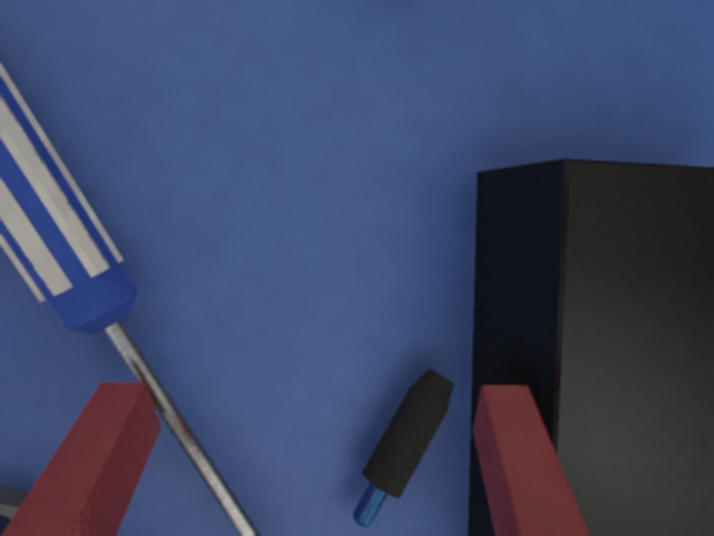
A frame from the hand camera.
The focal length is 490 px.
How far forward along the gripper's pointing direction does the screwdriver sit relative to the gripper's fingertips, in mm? About 10 mm
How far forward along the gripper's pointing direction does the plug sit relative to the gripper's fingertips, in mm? About 14 mm
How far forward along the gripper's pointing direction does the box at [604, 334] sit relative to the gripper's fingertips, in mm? About 22 mm
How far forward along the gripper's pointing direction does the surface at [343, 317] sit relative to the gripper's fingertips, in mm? About 33 mm
